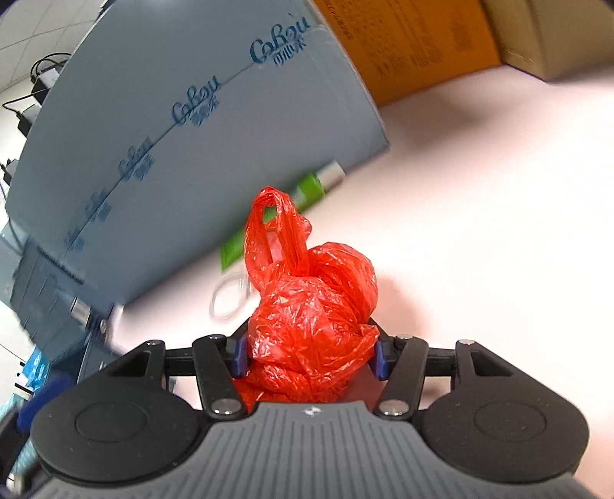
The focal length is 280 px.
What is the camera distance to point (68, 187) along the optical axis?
0.912 ft

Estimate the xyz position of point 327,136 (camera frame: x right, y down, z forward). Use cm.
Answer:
(1.9, -12.6, 28.6)

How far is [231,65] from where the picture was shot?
22.1 centimetres

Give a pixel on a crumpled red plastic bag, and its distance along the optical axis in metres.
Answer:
[311, 307], 0.114 metres

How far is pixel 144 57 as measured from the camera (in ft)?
0.641

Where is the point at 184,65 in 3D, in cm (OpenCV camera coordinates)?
(-12.1, -18.3, 21.2)

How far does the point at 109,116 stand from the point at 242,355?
11.91 inches

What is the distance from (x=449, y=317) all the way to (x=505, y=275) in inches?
1.66

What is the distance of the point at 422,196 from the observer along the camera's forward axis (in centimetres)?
20.6

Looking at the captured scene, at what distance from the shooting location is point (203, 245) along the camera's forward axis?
37.2 cm

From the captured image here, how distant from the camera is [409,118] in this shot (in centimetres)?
28.3

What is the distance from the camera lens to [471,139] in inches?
8.31

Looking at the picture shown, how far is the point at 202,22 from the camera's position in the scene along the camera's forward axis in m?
0.185

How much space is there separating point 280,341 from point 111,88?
0.306 metres

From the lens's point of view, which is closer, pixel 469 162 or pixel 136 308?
pixel 469 162

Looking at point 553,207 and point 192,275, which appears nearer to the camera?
point 553,207

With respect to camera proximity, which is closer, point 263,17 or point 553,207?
point 553,207

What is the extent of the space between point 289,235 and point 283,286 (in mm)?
28
